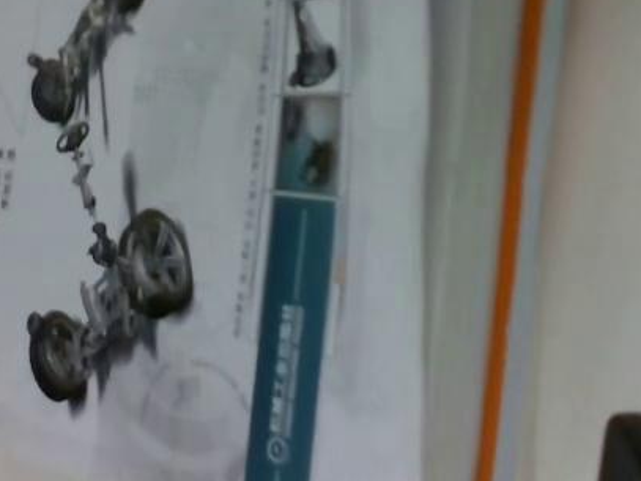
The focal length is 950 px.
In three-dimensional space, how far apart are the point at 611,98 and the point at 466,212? 0.066 m.
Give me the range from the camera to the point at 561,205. 0.278 m.
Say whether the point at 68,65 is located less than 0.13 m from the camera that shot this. No.
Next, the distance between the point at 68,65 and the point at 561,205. 0.159 m.
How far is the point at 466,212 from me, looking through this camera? 0.241 m.
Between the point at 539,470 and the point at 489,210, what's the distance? 0.079 m.
